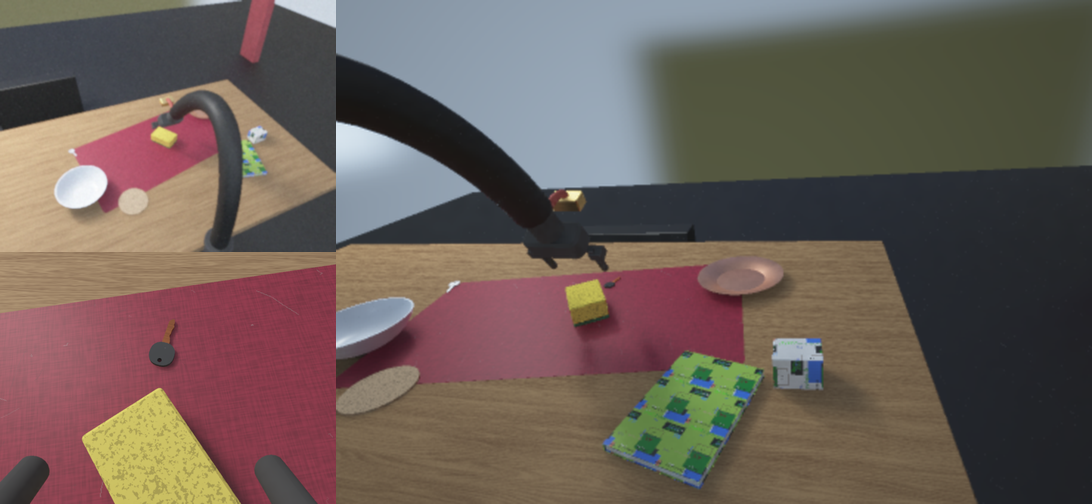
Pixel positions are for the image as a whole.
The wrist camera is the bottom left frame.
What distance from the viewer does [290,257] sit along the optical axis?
9.99 inches

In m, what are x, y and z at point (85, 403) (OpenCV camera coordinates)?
(-0.070, 0.022, 0.207)

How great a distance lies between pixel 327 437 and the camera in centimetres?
19.2

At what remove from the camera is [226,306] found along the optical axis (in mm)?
236

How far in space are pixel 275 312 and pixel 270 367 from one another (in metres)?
0.058

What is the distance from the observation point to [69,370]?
218mm

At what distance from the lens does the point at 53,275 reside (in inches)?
10.07

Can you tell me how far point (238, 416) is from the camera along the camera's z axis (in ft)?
0.655

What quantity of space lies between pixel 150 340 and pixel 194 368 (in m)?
0.049

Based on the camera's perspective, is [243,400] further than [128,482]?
Yes

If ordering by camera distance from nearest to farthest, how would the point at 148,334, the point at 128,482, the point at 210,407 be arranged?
the point at 128,482 < the point at 210,407 < the point at 148,334

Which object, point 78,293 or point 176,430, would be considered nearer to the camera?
point 176,430

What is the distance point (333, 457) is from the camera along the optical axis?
187mm

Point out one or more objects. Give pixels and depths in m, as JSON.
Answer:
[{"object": "sponge", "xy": [155, 457], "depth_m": 0.155}, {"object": "key", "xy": [163, 349], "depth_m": 0.218}]

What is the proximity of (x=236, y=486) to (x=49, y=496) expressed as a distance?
14.0 cm

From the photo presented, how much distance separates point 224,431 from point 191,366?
0.203ft

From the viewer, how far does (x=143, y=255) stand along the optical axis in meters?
0.261

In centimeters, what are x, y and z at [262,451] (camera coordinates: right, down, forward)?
(7.3, 5.7, 19.0)
